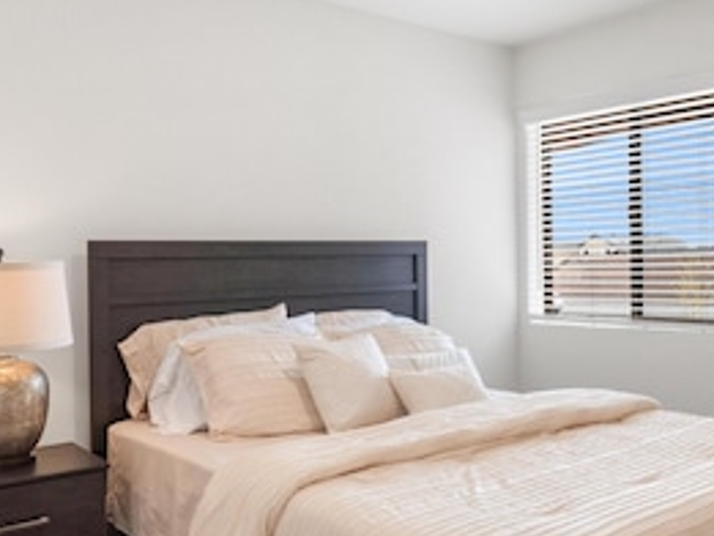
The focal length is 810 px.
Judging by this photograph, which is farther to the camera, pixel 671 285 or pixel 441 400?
pixel 671 285

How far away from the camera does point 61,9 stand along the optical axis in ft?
10.2

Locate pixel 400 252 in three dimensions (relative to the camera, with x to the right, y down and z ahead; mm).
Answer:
(233, -77, 4030)

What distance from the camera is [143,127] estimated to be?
331cm

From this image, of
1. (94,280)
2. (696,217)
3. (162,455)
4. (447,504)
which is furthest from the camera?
(696,217)

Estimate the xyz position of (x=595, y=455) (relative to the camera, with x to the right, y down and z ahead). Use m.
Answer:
(0.70, 0.54, 2.29)

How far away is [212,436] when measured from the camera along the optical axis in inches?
111

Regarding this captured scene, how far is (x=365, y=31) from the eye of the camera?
13.1 feet

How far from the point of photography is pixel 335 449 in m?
2.26

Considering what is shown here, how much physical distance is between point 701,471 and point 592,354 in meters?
2.10

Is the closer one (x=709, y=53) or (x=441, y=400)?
(x=441, y=400)

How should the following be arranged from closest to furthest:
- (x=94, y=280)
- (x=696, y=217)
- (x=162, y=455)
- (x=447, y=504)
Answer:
(x=447, y=504) < (x=162, y=455) < (x=94, y=280) < (x=696, y=217)

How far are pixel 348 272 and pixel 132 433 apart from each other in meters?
1.30

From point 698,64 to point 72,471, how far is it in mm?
3097

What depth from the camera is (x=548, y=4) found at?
3803mm

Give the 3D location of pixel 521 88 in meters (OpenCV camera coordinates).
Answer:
(0.96, -1.03, 4.57)

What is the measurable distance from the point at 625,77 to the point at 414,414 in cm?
219

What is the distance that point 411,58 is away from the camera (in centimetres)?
416

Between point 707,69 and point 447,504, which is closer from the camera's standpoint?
point 447,504

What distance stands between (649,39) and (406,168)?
4.46 ft

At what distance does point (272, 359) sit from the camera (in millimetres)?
2936

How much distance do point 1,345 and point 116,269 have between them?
77 cm

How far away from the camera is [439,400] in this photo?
9.41 ft
